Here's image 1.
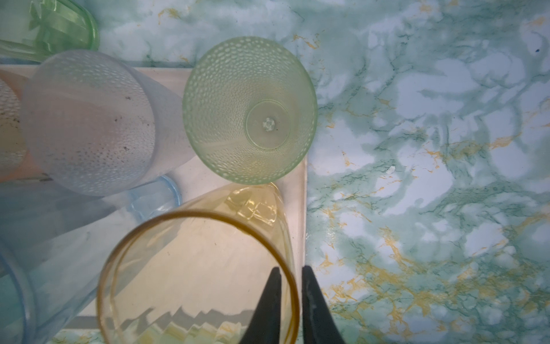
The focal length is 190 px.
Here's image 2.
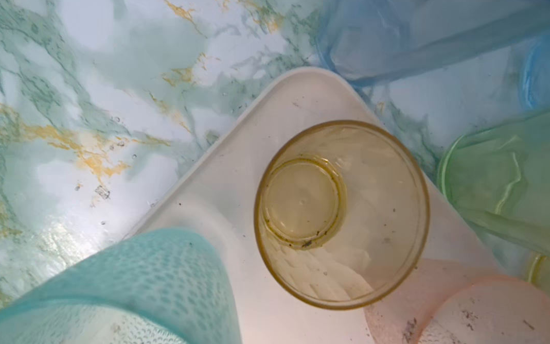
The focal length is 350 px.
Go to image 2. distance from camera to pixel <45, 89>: 0.200 meters
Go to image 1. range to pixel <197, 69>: 0.105 meters
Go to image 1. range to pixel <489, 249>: 0.231 meters
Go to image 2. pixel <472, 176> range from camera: 0.207 meters
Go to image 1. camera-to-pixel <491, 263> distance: 0.234 meters
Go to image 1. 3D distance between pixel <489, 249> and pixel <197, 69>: 0.347 meters
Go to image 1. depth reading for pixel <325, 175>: 0.217 meters
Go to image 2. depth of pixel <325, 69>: 0.217 meters
